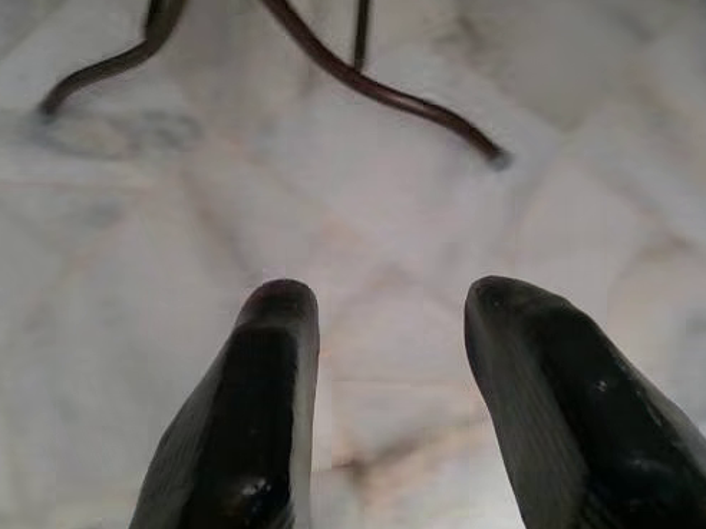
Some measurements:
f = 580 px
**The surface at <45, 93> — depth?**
834 millimetres

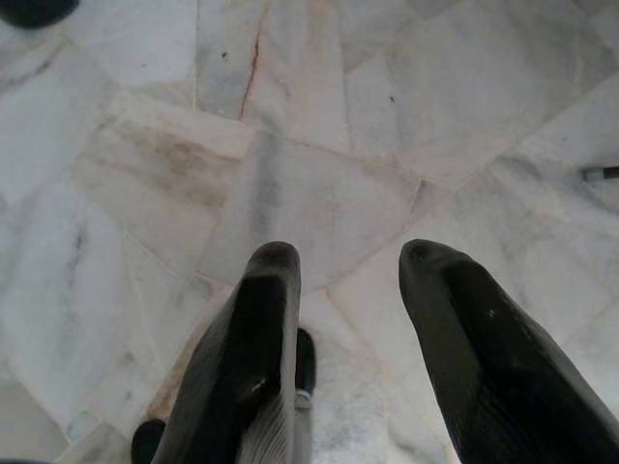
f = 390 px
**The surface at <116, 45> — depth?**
890 millimetres

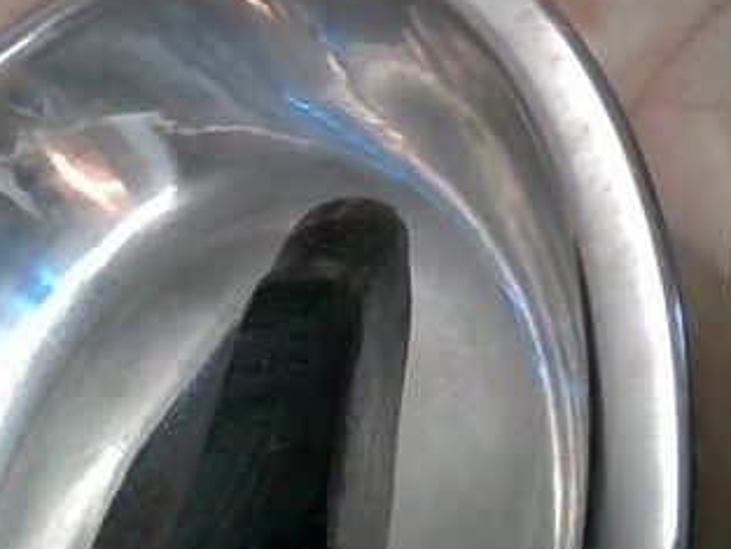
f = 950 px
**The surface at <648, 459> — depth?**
74 millimetres

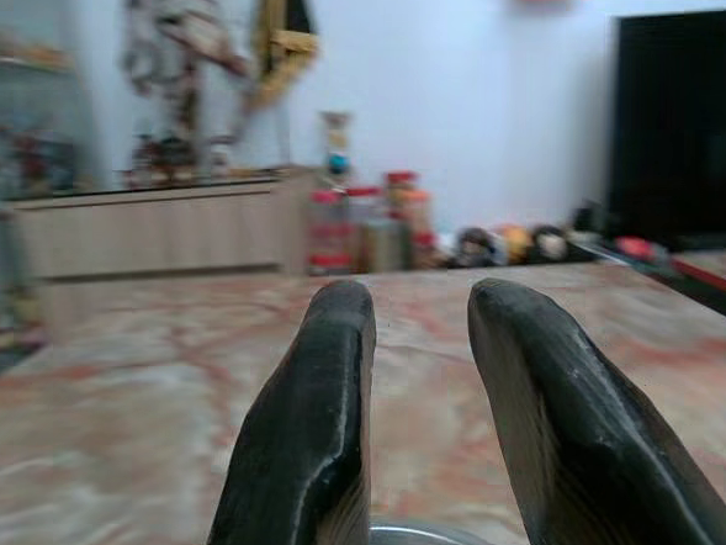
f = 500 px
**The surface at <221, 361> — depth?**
581 millimetres

